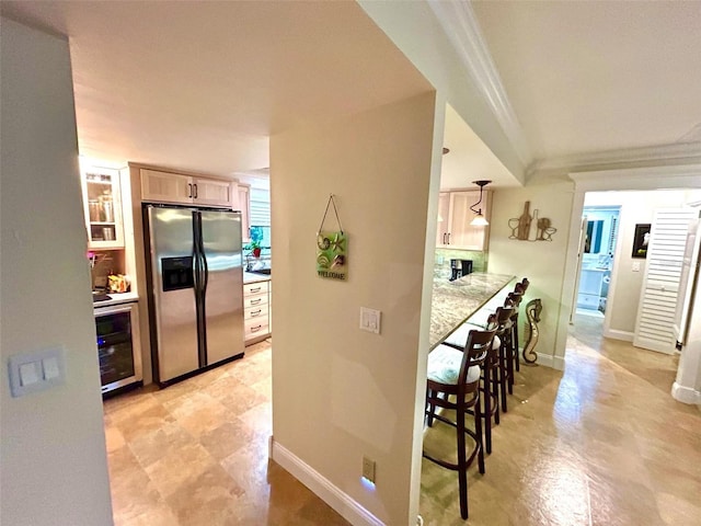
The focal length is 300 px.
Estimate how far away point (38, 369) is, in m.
0.911
